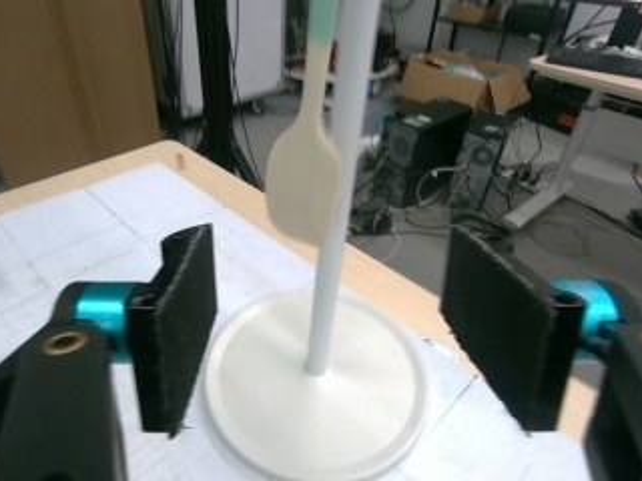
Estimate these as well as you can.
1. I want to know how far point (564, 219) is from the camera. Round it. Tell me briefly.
Point (564, 219) appears at a camera distance of 6 ft.
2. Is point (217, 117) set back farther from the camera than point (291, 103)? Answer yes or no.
no
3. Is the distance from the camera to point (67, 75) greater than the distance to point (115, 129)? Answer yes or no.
no
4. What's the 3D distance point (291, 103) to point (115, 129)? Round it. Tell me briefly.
Straight-line distance, point (291, 103) to point (115, 129): 4 ft.
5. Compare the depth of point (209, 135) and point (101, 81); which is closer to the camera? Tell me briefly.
Between point (209, 135) and point (101, 81), the lens is nearest to point (209, 135).
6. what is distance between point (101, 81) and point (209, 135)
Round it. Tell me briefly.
Straight-line distance, point (101, 81) to point (209, 135): 2 ft.
